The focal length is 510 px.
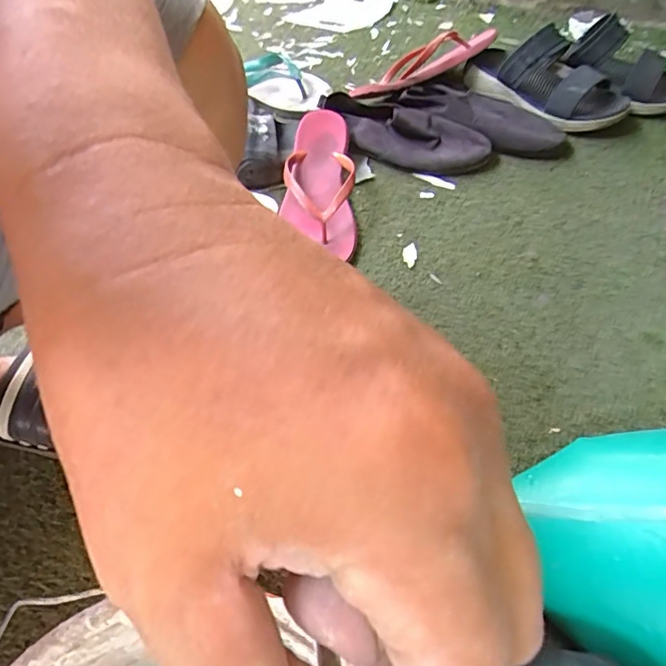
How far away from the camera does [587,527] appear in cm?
36.2

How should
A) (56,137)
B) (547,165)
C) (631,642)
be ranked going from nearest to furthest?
(56,137) → (631,642) → (547,165)

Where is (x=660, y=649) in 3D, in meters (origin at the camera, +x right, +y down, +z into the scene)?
(0.209, 0.202, 0.326)

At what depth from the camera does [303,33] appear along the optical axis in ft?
3.354

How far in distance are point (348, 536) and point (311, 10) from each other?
1.301 meters

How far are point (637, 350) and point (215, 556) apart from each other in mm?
549

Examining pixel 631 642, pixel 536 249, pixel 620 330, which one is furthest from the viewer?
pixel 536 249

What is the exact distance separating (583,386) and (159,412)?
506mm

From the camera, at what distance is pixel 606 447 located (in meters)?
0.420

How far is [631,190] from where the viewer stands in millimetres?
653

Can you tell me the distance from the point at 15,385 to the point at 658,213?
29.02 inches

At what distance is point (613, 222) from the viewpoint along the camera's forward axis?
62.0cm

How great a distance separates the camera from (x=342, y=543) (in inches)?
2.88

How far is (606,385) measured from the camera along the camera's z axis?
503mm

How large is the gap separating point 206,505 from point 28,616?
1.480ft

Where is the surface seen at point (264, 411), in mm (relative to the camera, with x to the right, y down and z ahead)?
(-10, 11, 75)

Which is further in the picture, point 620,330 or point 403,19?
point 403,19

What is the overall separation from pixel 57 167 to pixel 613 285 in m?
0.600

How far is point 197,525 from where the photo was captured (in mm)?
82

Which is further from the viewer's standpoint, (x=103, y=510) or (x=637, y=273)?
(x=637, y=273)

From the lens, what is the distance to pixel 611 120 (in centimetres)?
71.3

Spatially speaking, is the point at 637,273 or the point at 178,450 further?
the point at 637,273

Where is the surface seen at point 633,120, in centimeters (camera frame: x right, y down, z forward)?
(43.2, -30.5, 73.2)
